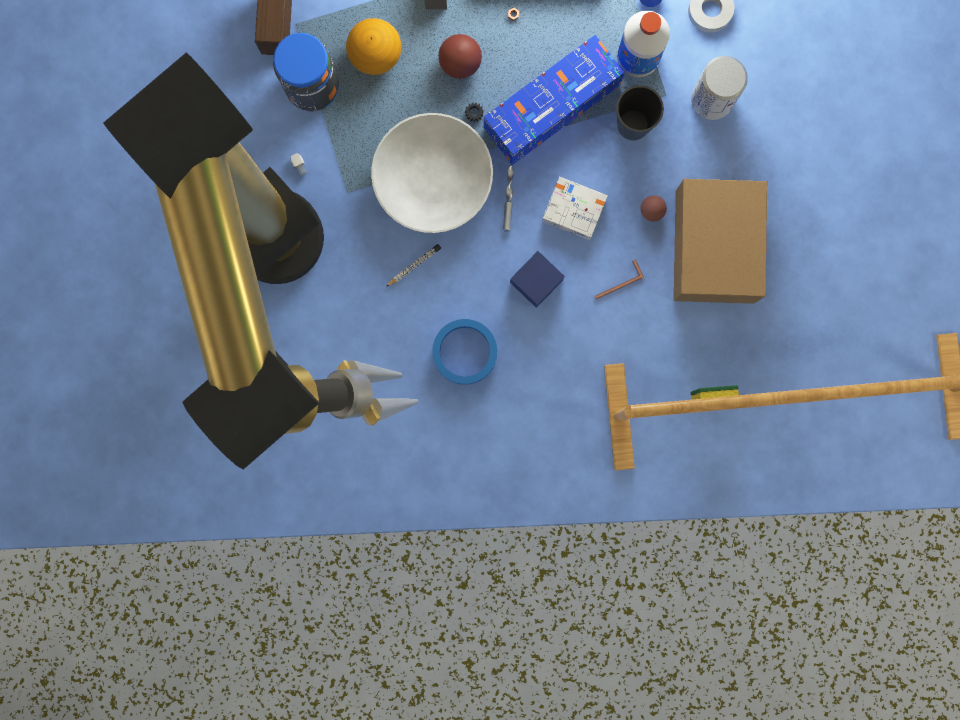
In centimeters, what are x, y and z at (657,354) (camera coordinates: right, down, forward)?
(27.0, -0.8, 210.7)

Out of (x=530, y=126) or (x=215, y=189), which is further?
(x=530, y=126)

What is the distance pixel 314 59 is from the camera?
6.576ft

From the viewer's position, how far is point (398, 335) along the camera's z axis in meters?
2.112

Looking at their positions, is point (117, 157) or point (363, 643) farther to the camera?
point (363, 643)

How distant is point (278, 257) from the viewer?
1982 mm

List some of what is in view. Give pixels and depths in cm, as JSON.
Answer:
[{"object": "jar", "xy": [306, 72], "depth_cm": 200.3}]

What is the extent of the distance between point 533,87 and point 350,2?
330 mm

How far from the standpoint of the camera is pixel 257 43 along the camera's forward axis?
6.864 ft

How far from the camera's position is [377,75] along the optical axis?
2144 millimetres

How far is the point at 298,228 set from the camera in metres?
1.962

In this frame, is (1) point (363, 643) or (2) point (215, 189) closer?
(2) point (215, 189)

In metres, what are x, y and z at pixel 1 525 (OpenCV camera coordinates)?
(-0.723, 0.250, 2.091)

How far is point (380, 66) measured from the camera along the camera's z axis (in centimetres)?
208.7

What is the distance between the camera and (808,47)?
7.039 ft

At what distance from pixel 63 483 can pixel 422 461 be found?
0.545 m

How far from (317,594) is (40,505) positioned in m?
0.953

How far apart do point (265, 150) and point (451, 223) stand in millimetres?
314
